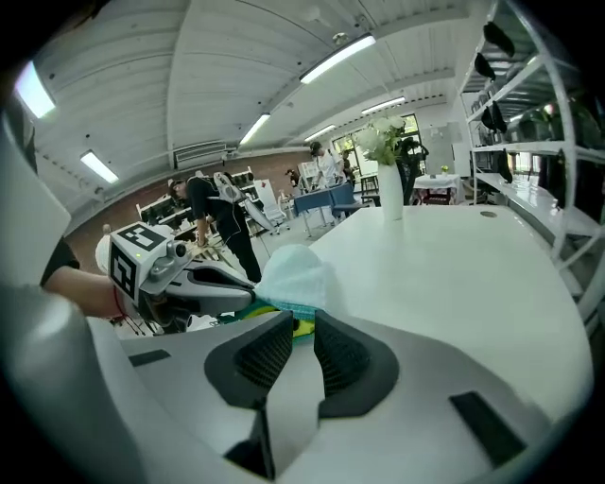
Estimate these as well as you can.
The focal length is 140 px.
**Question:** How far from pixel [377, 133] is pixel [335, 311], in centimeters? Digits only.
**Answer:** 43

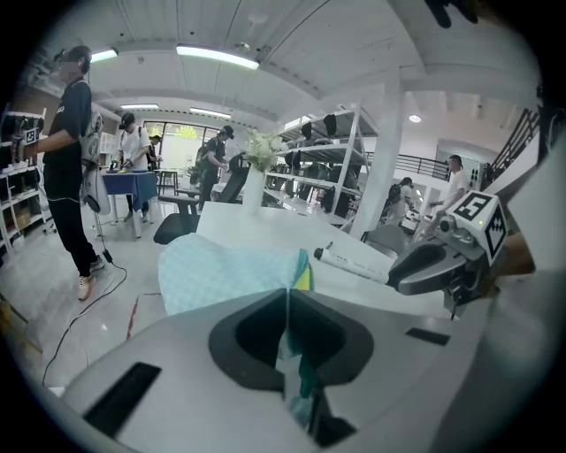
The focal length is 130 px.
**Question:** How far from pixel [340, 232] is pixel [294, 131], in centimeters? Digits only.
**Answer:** 221

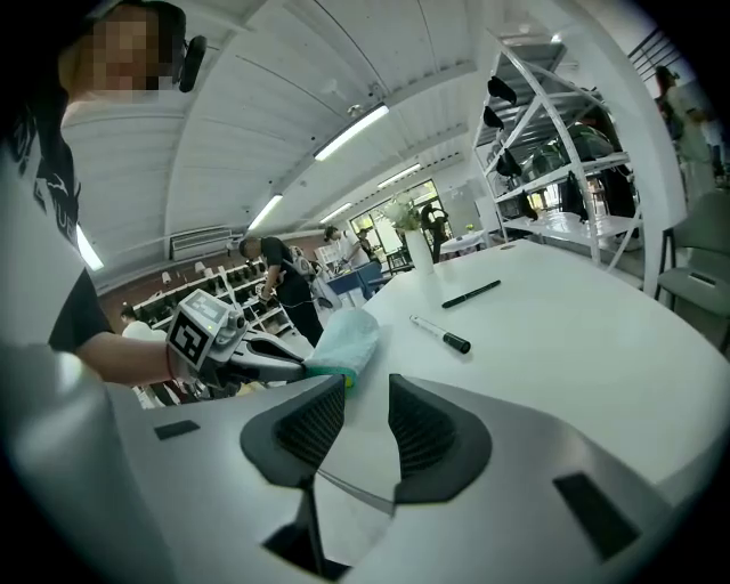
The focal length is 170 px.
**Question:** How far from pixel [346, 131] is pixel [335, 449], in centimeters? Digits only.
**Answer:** 273

